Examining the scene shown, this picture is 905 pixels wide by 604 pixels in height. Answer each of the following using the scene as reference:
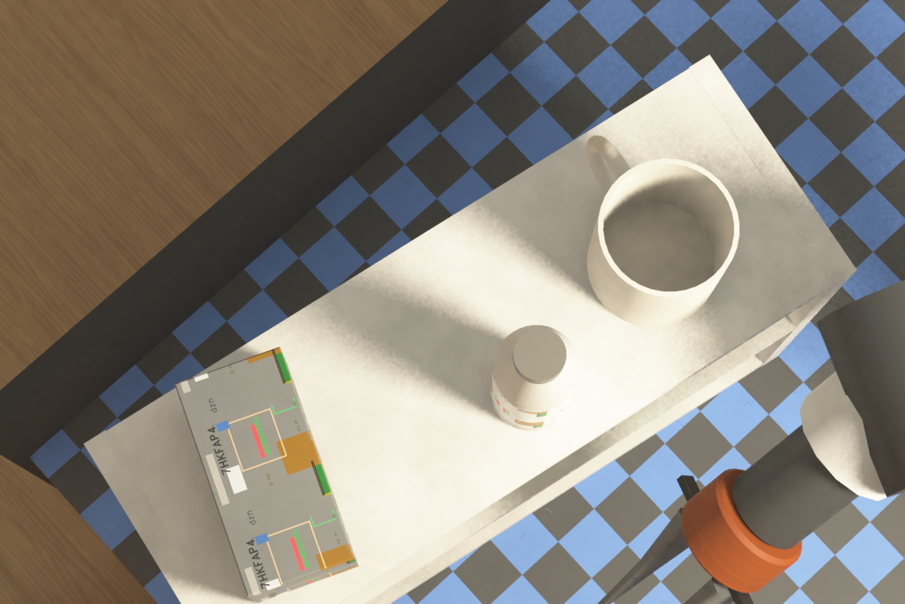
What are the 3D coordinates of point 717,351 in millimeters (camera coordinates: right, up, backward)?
(167, -31, -1389)

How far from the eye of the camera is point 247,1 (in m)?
2.49

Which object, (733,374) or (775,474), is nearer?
(775,474)

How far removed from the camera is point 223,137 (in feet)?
8.06

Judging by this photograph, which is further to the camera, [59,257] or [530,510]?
[59,257]

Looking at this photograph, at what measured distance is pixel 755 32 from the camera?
5.839ft

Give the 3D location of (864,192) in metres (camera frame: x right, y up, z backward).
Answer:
(0.326, 0.087, -1.755)

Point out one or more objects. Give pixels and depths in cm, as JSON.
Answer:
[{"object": "box", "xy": [266, 475], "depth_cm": 130.1}]

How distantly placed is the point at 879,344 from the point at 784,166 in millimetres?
196

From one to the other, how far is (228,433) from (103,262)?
1.16 metres

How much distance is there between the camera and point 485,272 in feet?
4.58

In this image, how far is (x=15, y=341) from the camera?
2.42 metres

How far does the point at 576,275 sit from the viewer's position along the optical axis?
1397mm

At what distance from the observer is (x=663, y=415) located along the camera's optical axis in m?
1.71

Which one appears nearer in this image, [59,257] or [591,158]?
[591,158]

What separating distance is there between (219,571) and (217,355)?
39.0cm

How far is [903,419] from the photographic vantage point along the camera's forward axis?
1247 millimetres

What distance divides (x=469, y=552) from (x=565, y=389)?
438 millimetres
